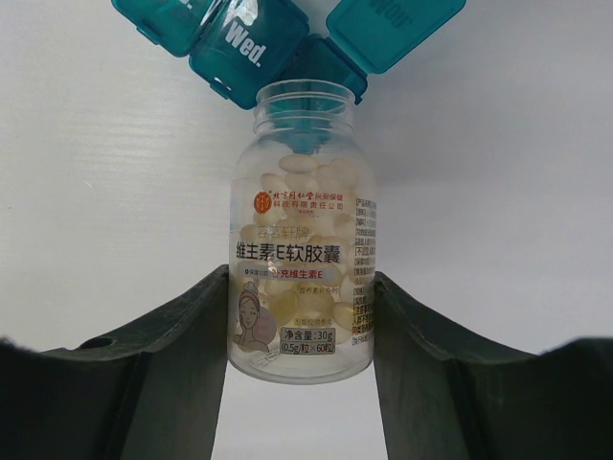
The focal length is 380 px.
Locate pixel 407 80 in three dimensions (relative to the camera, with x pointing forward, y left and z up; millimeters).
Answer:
(164, -44, 65)

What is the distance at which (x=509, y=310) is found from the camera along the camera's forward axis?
24.5cm

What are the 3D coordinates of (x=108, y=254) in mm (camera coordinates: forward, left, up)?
(208, 111, -14)

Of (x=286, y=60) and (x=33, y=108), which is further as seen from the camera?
(x=33, y=108)

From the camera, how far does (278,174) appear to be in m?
0.110

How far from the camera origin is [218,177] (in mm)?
185

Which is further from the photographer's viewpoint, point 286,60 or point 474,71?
point 474,71

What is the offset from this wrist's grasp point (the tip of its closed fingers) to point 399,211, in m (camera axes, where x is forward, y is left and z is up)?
(0.051, -0.052, 0.028)

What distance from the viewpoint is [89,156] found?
176 mm

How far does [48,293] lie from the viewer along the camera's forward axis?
221mm

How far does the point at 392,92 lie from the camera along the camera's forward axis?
166 mm

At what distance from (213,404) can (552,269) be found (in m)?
0.213

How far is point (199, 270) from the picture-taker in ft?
0.710

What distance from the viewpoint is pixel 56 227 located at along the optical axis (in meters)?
0.197

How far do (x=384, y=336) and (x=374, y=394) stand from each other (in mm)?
206

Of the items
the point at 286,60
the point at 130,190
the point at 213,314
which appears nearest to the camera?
the point at 213,314

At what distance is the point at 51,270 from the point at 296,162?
0.594 feet

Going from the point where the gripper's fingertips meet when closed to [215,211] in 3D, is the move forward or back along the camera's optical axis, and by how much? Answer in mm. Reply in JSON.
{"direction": "forward", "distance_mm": 46}

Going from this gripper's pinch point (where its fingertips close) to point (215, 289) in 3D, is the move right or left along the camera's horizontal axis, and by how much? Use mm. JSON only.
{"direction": "left", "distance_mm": 26}

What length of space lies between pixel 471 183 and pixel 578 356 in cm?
17.2

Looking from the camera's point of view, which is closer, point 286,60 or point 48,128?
point 286,60

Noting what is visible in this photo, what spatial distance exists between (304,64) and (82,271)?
171mm

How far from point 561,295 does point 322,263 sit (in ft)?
0.688

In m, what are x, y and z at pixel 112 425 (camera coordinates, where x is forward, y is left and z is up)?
(0.062, 0.033, -0.033)

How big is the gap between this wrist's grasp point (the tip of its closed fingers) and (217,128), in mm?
78

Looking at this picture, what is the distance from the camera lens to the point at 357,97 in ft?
0.480

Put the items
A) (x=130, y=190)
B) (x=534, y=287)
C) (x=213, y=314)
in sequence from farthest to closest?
(x=534, y=287), (x=130, y=190), (x=213, y=314)
